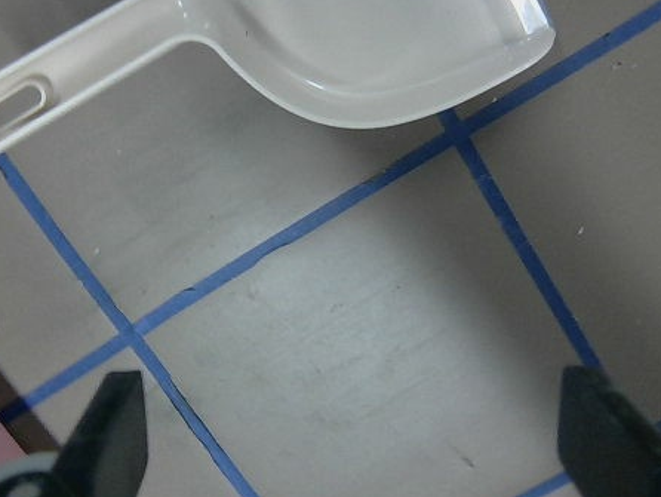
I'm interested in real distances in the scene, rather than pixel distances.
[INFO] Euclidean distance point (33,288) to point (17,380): 6.5 centimetres
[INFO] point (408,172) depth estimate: 41.2 centimetres
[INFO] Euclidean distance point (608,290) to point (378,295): 14.1 centimetres
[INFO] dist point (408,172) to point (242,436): 20.4 centimetres
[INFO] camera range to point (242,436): 46.1 centimetres
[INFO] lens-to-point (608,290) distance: 43.7 centimetres
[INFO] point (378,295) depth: 43.5 centimetres
